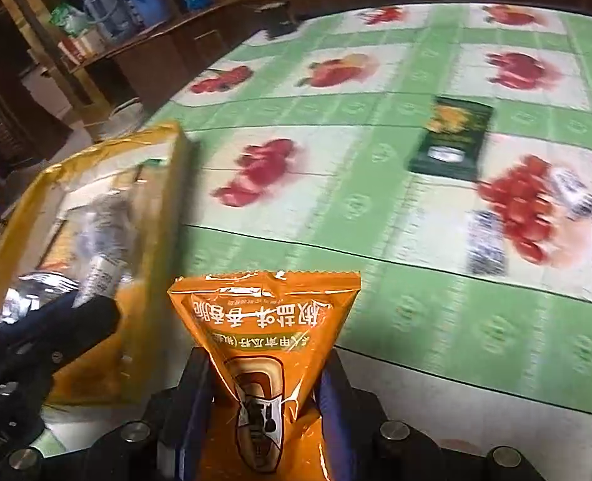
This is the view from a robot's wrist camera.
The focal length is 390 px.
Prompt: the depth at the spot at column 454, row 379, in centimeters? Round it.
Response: 16 centimeters.

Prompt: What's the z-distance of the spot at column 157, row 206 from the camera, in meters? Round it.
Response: 0.27 meters.

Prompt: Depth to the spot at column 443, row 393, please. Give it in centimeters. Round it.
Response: 16 centimeters.

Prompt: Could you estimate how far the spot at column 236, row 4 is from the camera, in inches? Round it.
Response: 49 inches.

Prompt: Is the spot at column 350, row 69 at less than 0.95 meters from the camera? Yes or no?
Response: Yes.

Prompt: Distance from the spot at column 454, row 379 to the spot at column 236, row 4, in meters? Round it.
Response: 1.49 meters.

